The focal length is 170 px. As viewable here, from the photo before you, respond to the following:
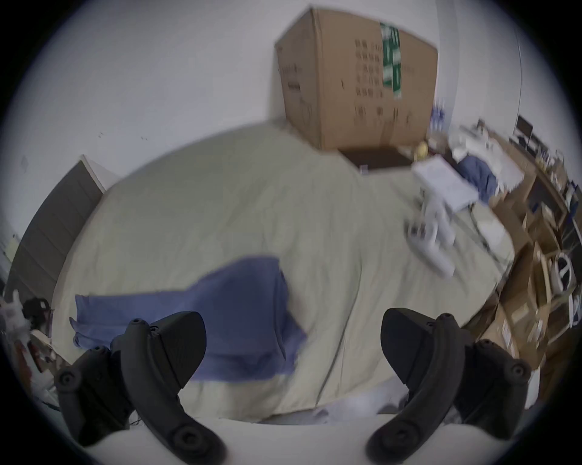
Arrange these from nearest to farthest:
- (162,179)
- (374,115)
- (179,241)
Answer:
(179,241)
(374,115)
(162,179)

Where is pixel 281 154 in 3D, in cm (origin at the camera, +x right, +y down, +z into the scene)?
(-3.2, -27.4, 56.2)

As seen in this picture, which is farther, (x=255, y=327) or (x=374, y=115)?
(x=374, y=115)

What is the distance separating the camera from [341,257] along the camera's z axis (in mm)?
296

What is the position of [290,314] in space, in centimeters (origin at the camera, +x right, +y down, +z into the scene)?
(0.0, 12.3, 24.3)

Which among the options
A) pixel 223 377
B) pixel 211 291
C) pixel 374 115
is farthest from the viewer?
pixel 374 115

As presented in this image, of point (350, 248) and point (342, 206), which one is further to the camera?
point (342, 206)

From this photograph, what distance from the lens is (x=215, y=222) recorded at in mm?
375

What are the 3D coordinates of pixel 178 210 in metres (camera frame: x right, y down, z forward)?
(-0.319, -0.065, 0.426)

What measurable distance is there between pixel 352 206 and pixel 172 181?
64.1 centimetres

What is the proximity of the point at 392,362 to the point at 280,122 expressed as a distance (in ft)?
3.513

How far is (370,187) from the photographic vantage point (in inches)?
16.22

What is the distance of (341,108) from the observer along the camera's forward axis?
0.441 meters

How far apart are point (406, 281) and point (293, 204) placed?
28.5 cm

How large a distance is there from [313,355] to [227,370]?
124mm

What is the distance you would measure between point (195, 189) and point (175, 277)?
0.303 m

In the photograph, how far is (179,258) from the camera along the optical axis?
1.052ft

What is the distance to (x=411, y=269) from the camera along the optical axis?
0.261 metres

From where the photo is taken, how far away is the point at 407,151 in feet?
1.828

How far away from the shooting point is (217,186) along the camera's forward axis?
47.5 centimetres

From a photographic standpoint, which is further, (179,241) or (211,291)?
(179,241)

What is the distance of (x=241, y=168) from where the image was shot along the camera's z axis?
1.724 ft

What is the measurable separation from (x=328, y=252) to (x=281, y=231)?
0.103 m
